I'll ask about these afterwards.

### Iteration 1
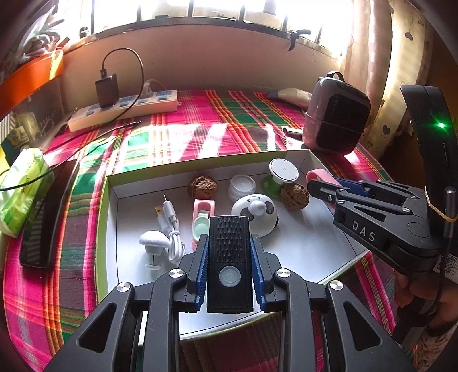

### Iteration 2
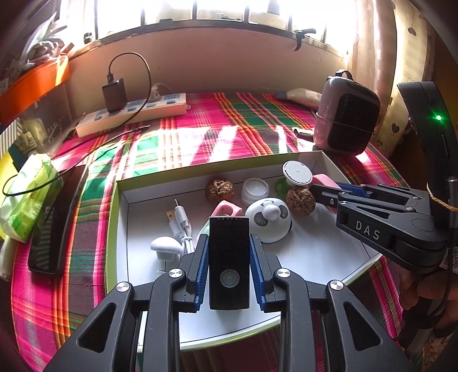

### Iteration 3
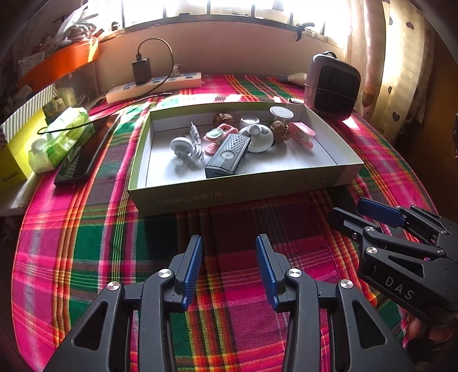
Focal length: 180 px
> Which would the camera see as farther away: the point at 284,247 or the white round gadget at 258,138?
white round gadget at 258,138
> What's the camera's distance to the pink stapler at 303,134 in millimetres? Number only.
209
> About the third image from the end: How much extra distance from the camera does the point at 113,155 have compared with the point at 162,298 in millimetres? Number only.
149
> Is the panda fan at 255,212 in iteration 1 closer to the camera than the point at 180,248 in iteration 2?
no
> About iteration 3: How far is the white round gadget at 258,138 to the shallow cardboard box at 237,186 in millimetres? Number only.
89
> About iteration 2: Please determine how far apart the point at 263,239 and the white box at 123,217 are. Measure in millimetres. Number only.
132
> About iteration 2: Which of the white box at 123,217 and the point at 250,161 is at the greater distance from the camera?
point at 250,161
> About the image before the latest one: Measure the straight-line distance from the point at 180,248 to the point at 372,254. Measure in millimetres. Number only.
200
